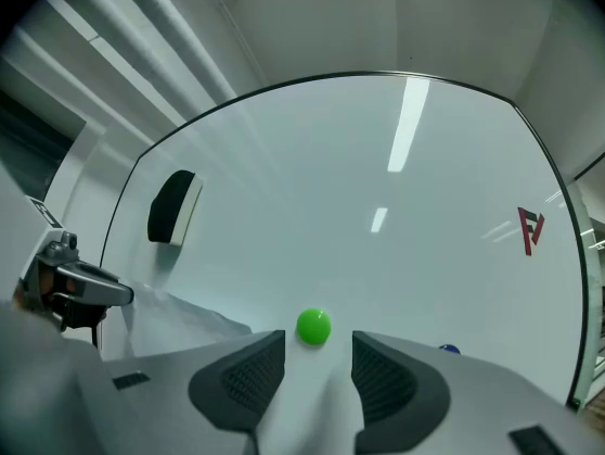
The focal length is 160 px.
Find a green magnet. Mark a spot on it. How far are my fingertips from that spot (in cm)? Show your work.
Where the fingertips would meet: pixel (304, 324), depth ≈ 10.7 cm
Green magnet: pixel (312, 326), depth ≈ 12.9 cm
Forward = object depth − fingertip depth = 12.9 − 10.7 = 2.2 cm
Right of the fingertips ≈ 0.6 cm
Down from the fingertips ≈ 1.3 cm
Total distance = √(forward² + right² + down²) = √(2.2² + 0.6² + 1.3²) = 2.6 cm
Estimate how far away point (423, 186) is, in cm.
14.4
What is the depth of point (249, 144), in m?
0.22
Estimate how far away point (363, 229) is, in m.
0.15
